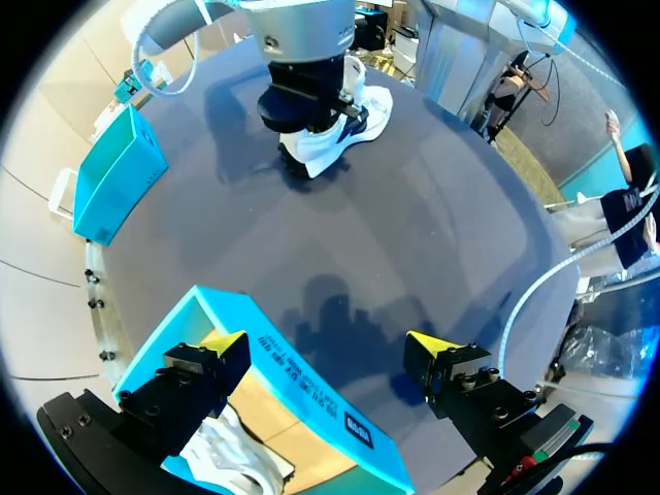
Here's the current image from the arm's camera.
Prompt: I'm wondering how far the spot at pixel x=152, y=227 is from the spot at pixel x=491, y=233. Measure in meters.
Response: 0.729 m

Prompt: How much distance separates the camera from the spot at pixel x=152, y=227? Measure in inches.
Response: 14.9 in

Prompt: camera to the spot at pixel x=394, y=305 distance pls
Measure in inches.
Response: 12.7 in

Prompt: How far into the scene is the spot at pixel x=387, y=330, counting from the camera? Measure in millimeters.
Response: 314 mm

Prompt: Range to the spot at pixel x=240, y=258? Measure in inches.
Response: 13.8 in

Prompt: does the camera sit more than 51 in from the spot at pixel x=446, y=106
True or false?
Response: false

